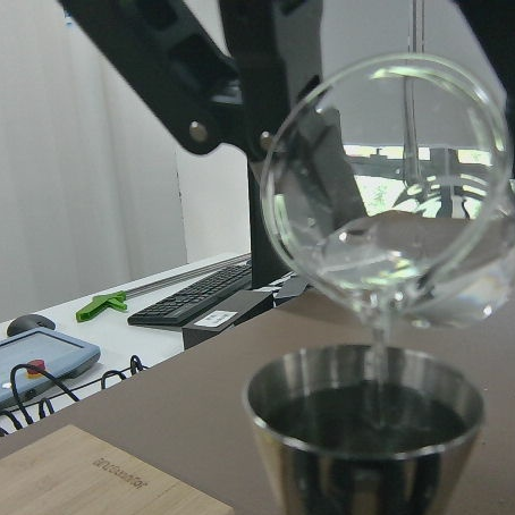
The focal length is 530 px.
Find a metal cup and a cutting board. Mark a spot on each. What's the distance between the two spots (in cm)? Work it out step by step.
Metal cup: pixel (344, 492), depth ≈ 8.4 cm
Cutting board: pixel (69, 488), depth ≈ 45.8 cm
Gap in the image plane ≈ 26.1 cm
Depth gap = 45.8 - 8.4 = 37.4 cm
Distance = sqrt(gap in the image plane^2 + depth gap^2) = sqrt(26.1^2 + 37.4^2) = 45.6 cm
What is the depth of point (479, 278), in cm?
12.7
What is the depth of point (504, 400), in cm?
59.7
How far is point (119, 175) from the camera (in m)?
2.514
